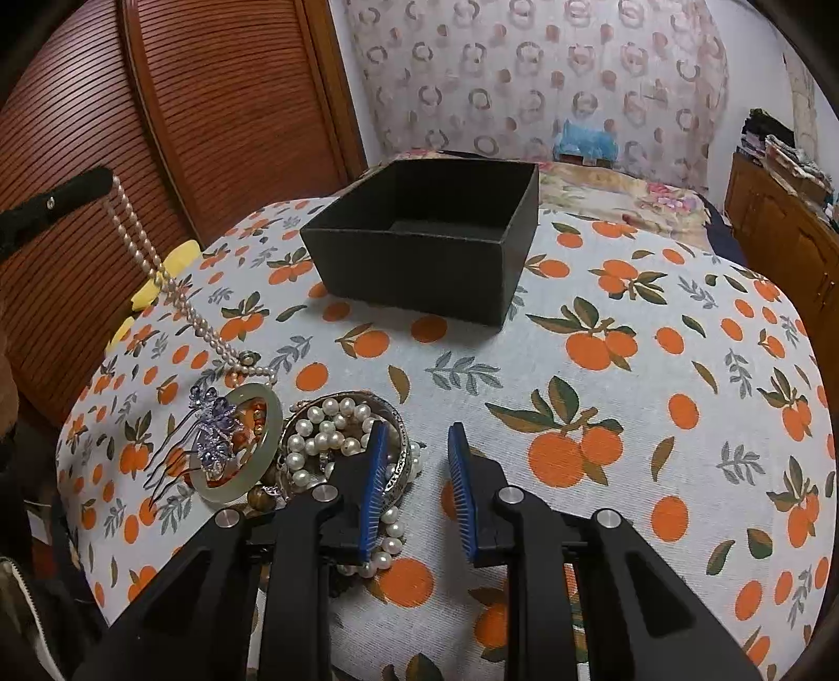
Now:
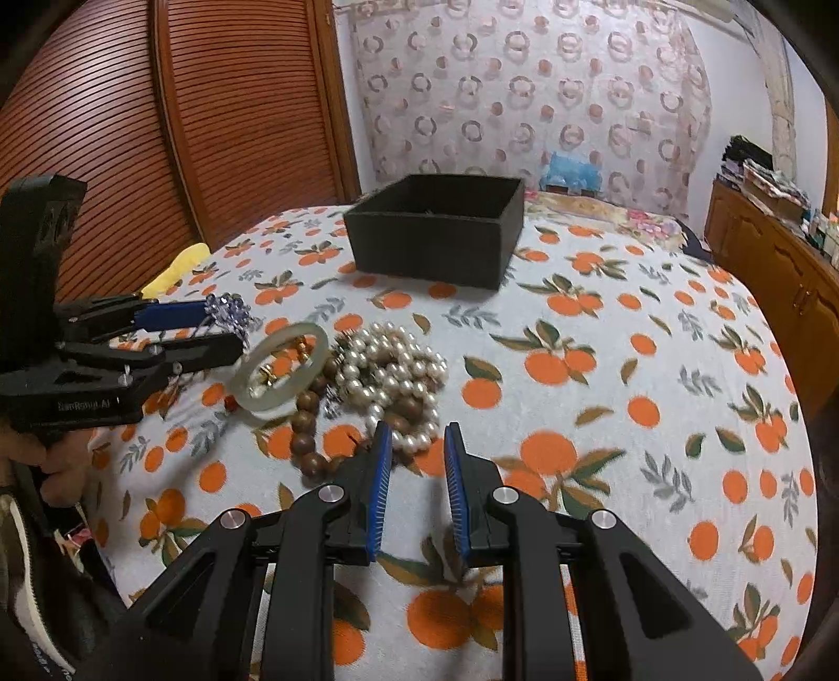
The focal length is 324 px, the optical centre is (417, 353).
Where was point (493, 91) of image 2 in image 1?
[499, 58]
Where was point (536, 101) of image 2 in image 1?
[546, 68]
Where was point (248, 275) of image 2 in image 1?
[217, 296]
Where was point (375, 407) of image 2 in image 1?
hidden
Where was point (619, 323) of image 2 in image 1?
[656, 378]
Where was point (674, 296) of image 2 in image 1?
[721, 327]
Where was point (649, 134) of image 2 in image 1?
[666, 103]
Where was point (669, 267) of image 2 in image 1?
[713, 281]
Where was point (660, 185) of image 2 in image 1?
[679, 155]
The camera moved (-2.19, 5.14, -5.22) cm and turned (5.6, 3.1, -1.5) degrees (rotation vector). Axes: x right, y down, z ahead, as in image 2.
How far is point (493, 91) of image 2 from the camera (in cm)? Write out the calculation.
Match in image 1: (499, 58)
Lens distortion: too large to triangulate
Depth ≈ 145.8 cm
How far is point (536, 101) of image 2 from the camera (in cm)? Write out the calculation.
Match in image 1: (546, 68)
Lens distortion: too large to triangulate
Depth ≈ 141.1 cm
